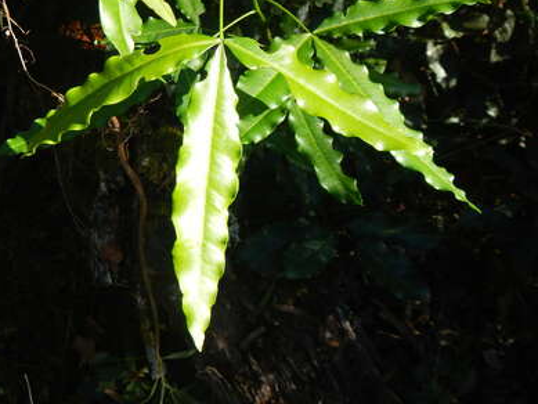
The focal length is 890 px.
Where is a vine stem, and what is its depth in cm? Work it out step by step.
Position in the image: (143, 258)
Endpoints: (115, 116), (162, 379)
Size in pixels = sqrt((162 - 115)^2 + (379 - 116)^2) = 267 px
Actual size ≈ 14.5 cm
Distance = focal length * actual size / size in pixels = 890 * 14.5 / 267 = 48.3 cm
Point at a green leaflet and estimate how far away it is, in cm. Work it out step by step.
Position in the image: (205, 191)
Endpoints: (197, 346), (219, 47)
Size in pixels = sqrt((219 - 197)^2 + (346 - 47)^2) = 300 px
Actual size ≈ 9.9 cm
Distance = focal length * actual size / size in pixels = 890 * 9.9 / 300 = 29.4 cm
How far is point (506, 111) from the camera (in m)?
0.53
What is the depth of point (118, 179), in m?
0.48
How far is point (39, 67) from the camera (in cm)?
48.3
